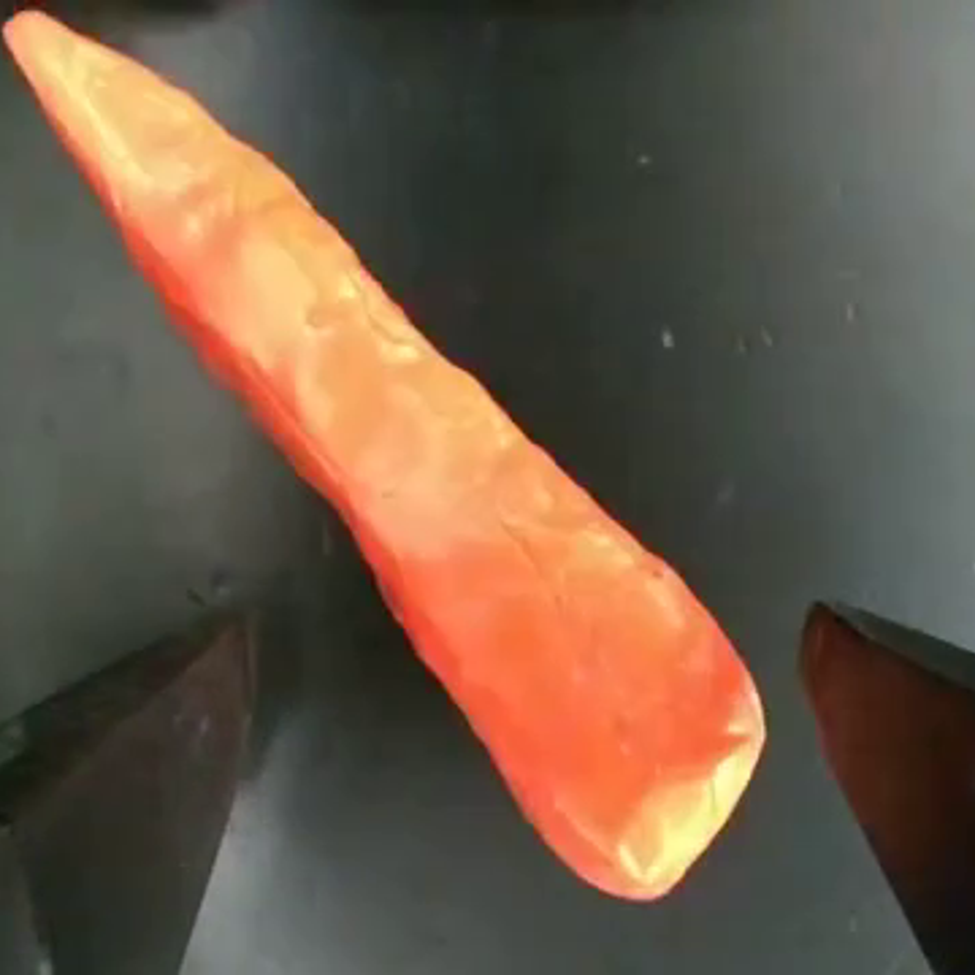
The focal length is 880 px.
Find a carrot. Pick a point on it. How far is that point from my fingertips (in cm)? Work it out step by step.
Where the fingertips would meet: at (553, 642), depth ~ 10.9 cm
Carrot: at (391, 488), depth ~ 11.4 cm
Ahead = object depth - fingertip depth = 11.4 - 10.9 = 0.5 cm
Right of the fingertips ~ -2.0 cm
Down from the fingertips ~ -1.9 cm
Straight-line distance = sqrt(ahead**2 + right**2 + down**2) = sqrt(0.5**2 + (-2.0)**2 + (-1.9)**2) = 2.8 cm
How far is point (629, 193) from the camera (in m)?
0.152
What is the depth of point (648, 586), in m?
0.117
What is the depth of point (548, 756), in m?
0.113
